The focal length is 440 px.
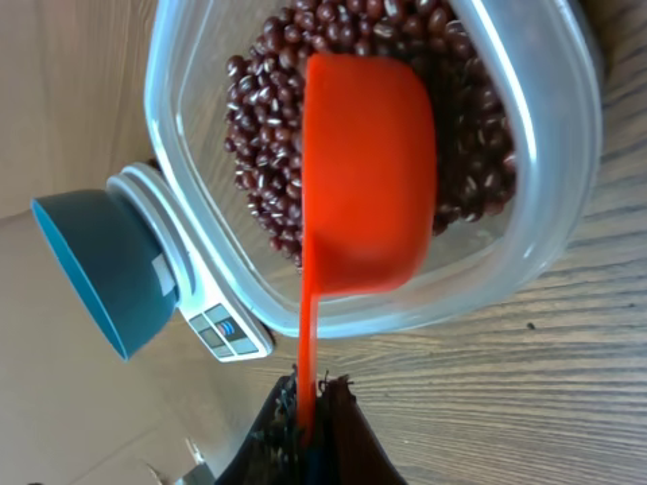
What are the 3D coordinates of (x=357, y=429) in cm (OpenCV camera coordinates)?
(0.5, 3.0, 7.0)

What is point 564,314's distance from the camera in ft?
0.534

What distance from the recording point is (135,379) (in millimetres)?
1098

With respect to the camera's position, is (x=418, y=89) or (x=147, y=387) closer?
(x=418, y=89)

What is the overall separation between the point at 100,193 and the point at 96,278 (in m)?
0.090

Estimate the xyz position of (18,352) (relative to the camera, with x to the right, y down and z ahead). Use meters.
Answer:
(-0.686, 0.247, 0.973)

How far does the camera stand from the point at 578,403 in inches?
6.92

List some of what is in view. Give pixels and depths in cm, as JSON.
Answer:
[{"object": "scoop", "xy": [365, 175], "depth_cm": 10.1}]

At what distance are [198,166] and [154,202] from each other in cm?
20.7

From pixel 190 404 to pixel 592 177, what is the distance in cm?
93.5

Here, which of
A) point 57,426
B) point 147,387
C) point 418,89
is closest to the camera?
point 418,89

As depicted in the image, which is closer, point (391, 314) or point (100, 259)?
point (391, 314)

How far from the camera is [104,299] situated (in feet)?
1.095

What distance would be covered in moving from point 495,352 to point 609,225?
0.083m

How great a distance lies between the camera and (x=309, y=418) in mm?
74

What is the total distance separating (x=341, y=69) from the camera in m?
0.108

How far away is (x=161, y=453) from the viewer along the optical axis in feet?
3.562

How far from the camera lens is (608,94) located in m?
0.122
